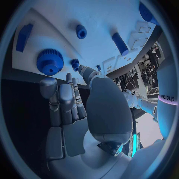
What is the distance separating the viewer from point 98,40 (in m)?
0.08

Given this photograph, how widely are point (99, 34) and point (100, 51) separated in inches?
1.86

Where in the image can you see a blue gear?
(49,61)

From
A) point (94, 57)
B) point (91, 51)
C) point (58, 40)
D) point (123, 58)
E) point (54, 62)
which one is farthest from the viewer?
point (123, 58)

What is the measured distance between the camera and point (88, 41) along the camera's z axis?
7.5cm

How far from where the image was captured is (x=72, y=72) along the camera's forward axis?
0.17 meters

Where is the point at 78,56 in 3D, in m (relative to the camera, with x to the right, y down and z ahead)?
(-0.024, -0.066, 0.115)

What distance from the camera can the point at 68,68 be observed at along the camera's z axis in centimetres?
13.9

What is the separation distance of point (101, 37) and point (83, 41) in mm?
34

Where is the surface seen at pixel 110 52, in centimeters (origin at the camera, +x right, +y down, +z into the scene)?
(7.0, -9.2, 12.9)

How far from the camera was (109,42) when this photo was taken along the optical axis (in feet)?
0.29

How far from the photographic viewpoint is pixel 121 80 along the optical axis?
71.8 centimetres

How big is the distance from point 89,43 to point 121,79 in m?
0.84

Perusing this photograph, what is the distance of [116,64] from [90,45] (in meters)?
0.18

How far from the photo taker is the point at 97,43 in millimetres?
86

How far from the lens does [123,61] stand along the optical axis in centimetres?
20.2

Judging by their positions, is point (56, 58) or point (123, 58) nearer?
point (56, 58)

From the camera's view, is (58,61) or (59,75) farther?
(59,75)
